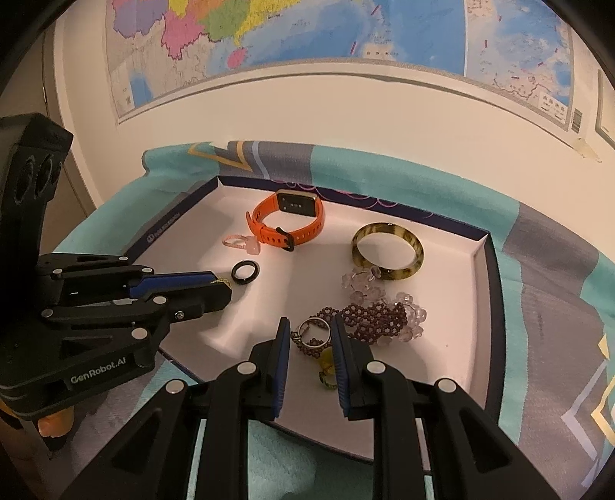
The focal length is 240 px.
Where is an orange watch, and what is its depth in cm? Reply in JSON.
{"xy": [293, 202], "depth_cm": 22.2}
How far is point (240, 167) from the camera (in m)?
0.32
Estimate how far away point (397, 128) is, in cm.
21.1
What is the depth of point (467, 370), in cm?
11.8
